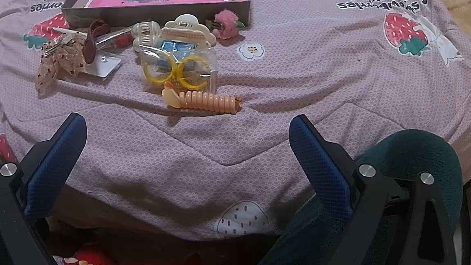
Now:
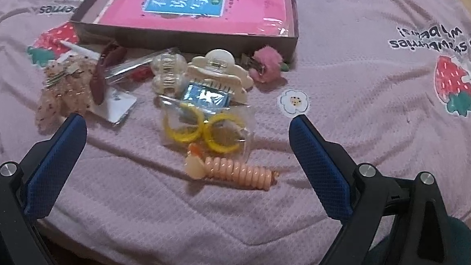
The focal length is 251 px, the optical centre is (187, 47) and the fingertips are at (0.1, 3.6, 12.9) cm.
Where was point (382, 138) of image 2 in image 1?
[333, 72]
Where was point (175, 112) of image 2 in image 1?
[152, 59]
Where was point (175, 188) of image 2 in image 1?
[157, 122]
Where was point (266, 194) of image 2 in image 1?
[233, 116]
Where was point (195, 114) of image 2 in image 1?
[168, 59]
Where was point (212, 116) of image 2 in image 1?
[182, 58]
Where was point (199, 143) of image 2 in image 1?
[173, 81]
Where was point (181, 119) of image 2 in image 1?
[158, 70]
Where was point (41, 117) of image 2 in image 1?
[40, 81]
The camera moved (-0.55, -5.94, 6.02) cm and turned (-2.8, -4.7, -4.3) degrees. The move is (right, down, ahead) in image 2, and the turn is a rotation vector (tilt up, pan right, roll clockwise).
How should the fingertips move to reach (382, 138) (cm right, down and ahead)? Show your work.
In image 1: (333, 72)
Lens distortion: too large to triangulate
Depth by eye ≈ 17.8 cm
Right of the camera ≈ 19.0 cm
Down from the camera ≈ 8.9 cm
Offset = (right, down, depth) - fingertips = (19.0, 8.9, 17.8) - (0.1, 3.6, 12.9) = (18.9, 5.3, 4.9) cm
Between the fingers? no
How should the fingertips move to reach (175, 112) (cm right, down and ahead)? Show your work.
In image 1: (152, 59)
Lens distortion: small
With the camera's turn undone = (152, 59) rotated by (2.8, 4.7, 4.3) degrees = (172, 45)
Disparity in y = 45 - 112 = -67 px
Pixels from centre = 45 - 47 = -2 px
Depth = (focal length · move down - pixels from centre · move ahead) / disparity = (251 · (-5.94) - (-2) · 6.02) / (-67) = (-1490.94 - (-12.04)) / (-67) = -1478.9 / (-67) = 22.1 cm
Right of the camera = (x - centre x) · depth / focal length = (175 - 187) · 22.1 / 251 = -1.1 cm
Down from the camera = (y - centre y) · depth / focal length = (112 - 47) · 22.1 / 251 = 5.7 cm
Offset = (right, down, depth) - fingertips = (-1.1, 5.7, 22.1) - (0.1, 3.6, 12.9) = (-1.2, 2.1, 9.2) cm
Between the fingers? no
